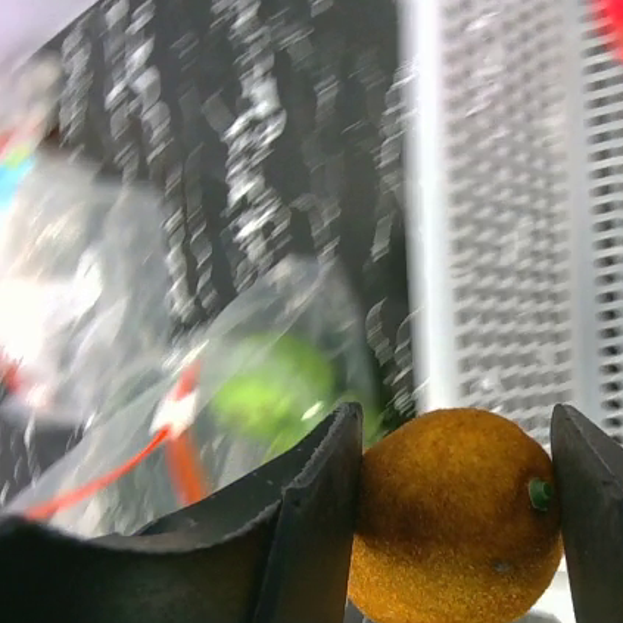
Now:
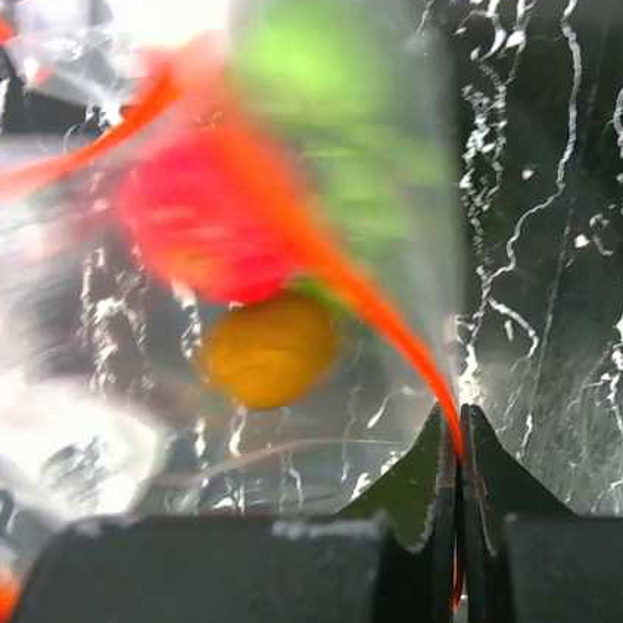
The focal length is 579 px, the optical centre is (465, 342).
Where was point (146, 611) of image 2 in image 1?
on the gripper
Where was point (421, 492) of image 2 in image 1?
on the gripper
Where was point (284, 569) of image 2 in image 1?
on the gripper
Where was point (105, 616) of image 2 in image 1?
on the gripper
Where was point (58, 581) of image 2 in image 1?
on the gripper
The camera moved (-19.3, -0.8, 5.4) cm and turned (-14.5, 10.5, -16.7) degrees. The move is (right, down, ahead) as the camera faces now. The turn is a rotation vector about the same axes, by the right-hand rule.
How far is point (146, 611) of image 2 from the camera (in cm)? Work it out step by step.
Same point in image 1: it moves with the camera, so can't triangulate
Depth by eye: about 3.1 cm
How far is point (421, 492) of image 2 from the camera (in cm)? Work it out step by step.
Same point in image 1: it moves with the camera, so can't triangulate
Depth by eye: about 8.8 cm
